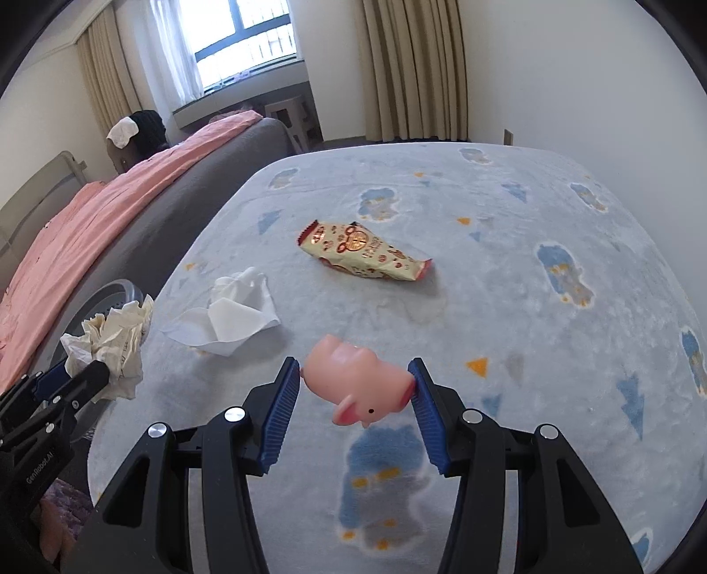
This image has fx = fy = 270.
1. The pink toy pig vs the cream-and-red snack wrapper, which is nearer the lens?
pink toy pig
2. Estimate the camera's range to the white tissue. In mm, please. No need to be exact.
199
3. What would you say the width of the cream-and-red snack wrapper is in mm? No need to be exact.
41
